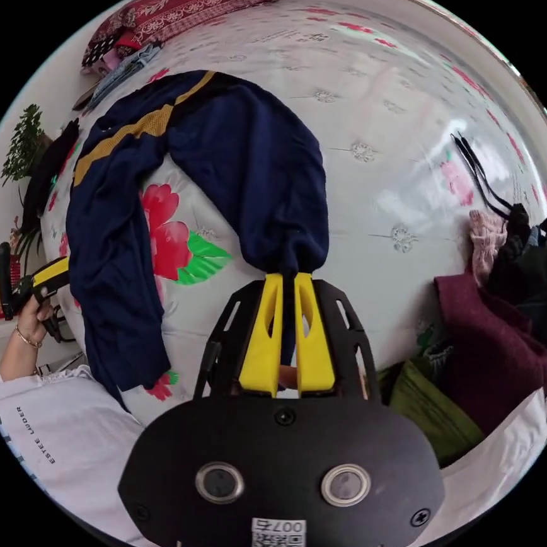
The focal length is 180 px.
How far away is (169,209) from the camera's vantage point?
21.4cm

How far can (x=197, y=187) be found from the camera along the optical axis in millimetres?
203

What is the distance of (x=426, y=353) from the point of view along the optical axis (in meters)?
0.165

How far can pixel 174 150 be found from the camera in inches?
7.55

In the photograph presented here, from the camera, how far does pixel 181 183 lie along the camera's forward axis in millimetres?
207

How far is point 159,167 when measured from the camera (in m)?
0.211

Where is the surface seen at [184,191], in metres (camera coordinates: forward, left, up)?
(0.207, 0.120, 0.111)

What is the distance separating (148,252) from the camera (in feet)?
0.664

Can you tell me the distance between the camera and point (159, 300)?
0.208 metres

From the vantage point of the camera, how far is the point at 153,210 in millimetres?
214
